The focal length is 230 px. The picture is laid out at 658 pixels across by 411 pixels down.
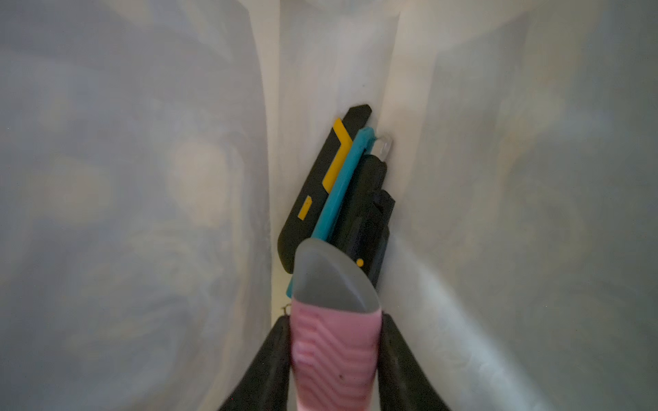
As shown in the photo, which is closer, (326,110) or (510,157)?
(510,157)

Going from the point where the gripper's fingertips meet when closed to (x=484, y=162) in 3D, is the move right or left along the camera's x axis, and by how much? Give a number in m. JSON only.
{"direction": "right", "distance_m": 0.100}

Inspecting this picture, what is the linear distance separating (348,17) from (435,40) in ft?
0.257

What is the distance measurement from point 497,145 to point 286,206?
172mm

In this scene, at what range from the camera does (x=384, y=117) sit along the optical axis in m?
0.182

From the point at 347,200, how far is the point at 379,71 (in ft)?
0.332

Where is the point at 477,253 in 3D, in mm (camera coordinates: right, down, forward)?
(96, 33, 152)

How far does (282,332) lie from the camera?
8.1 cm

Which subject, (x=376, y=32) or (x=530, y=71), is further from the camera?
(x=376, y=32)

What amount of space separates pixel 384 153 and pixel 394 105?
0.036m

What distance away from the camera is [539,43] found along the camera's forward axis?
138 mm

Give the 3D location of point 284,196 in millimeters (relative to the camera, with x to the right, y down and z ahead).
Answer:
(-45, -3, 226)

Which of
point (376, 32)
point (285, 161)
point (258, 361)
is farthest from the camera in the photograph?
point (285, 161)

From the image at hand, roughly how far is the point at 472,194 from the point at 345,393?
5.24 inches

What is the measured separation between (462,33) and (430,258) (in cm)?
14.7

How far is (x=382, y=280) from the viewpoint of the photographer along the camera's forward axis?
0.180 metres

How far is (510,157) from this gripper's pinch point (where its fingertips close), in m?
0.143

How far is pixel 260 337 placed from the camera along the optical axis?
0.234 metres

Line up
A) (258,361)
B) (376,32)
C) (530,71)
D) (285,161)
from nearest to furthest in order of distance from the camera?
1. (258,361)
2. (530,71)
3. (376,32)
4. (285,161)

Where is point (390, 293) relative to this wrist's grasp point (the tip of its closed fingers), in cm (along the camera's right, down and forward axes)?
(4.5, 1.6, 8.2)

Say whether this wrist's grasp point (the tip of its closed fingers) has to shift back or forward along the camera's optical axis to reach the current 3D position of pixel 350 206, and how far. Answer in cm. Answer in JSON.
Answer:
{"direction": "forward", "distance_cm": 6.9}

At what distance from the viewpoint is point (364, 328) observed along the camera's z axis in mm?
80

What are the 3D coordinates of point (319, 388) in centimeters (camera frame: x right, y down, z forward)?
(-0.4, 6.2, 8.1)

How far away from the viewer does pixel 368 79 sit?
189 mm

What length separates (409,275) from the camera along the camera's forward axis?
17.1 centimetres

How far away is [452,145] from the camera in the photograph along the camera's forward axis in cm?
15.9

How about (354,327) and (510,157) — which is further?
(510,157)
